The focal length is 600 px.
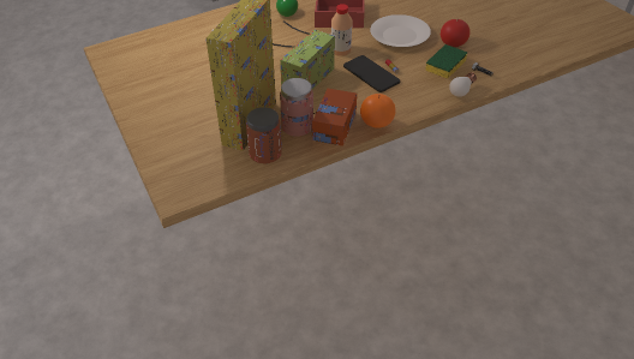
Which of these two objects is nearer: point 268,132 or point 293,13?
point 268,132

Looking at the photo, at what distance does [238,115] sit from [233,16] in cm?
21.5

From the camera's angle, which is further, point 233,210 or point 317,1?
point 233,210

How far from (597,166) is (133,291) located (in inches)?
75.06

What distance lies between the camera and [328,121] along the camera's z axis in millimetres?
1375

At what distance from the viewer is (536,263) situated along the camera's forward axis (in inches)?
88.24

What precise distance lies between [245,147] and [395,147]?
1359mm

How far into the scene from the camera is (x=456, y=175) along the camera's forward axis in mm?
2542

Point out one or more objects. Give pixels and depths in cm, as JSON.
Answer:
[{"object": "ball", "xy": [287, 5], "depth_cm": 175.7}, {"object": "phone", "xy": [371, 73], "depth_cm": 158.9}, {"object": "box", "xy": [334, 117], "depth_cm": 138.7}, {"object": "plate", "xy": [400, 30], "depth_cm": 173.8}]

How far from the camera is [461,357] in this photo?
6.515ft

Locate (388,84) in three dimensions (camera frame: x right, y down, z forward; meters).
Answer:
(0.180, -0.243, 1.556)

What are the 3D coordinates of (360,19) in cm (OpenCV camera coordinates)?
(12.4, -46.0, 173.7)

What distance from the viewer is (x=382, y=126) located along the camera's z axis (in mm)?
1428

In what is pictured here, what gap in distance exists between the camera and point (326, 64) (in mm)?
1564

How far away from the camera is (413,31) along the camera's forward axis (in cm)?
173.3

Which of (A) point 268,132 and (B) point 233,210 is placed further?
(B) point 233,210

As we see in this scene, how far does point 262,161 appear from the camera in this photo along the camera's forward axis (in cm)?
135.5

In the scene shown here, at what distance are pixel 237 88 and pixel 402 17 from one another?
0.702 metres
